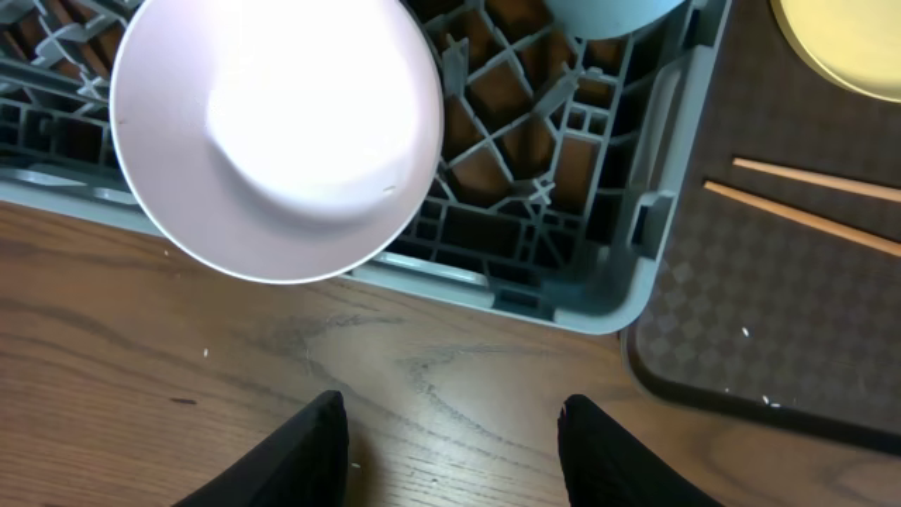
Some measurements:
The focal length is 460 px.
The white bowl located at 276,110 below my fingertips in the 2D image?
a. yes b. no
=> b
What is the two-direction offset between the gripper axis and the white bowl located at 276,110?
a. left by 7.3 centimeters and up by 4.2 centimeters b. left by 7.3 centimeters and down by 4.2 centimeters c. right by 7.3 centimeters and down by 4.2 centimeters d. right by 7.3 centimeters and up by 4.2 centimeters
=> a
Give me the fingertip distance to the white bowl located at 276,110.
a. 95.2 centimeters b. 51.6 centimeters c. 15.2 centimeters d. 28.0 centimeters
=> c
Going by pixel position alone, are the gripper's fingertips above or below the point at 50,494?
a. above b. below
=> a
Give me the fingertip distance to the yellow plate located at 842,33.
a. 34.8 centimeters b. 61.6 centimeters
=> a
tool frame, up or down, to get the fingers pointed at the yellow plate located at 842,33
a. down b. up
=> b
